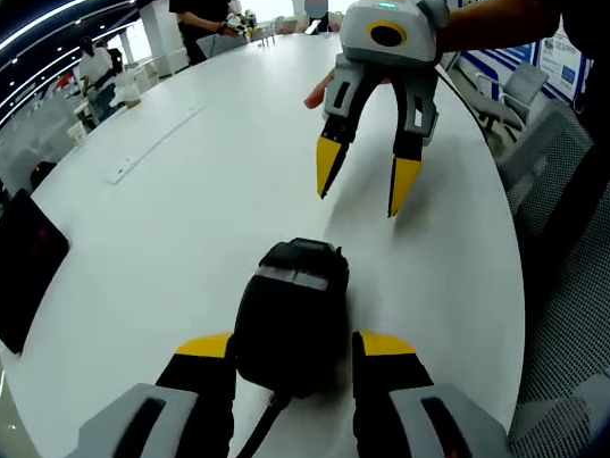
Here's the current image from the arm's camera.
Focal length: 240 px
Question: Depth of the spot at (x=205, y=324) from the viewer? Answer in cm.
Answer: 17.3 cm

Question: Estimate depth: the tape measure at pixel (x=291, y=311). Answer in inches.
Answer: 3.7 in

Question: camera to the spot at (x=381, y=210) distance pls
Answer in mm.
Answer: 232 mm

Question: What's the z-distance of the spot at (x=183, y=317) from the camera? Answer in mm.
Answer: 176 mm

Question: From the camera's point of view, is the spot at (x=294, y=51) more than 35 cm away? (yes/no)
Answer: yes

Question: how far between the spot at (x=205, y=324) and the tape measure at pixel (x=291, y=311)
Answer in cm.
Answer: 11.7 cm

